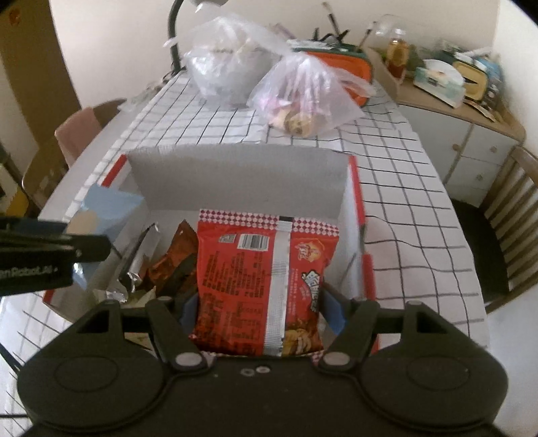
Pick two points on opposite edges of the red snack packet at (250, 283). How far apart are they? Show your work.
True size ≈ 6.1 cm
Edge pixels: (197, 280), (318, 289)
Size in the image = √((318 − 197)² + (289 − 280)²) = 121 px
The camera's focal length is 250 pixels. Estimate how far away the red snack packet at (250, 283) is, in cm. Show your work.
Distance = focal length × true size ÷ size in the image = 250 × 6.1 ÷ 121 = 12.6 cm
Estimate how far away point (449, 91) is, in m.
0.49
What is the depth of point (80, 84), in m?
0.75
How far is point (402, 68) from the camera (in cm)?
52.1
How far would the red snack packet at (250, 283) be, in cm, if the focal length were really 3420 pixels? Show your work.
Distance = focal length × true size ÷ size in the image = 3420 × 6.1 ÷ 121 = 172.4 cm
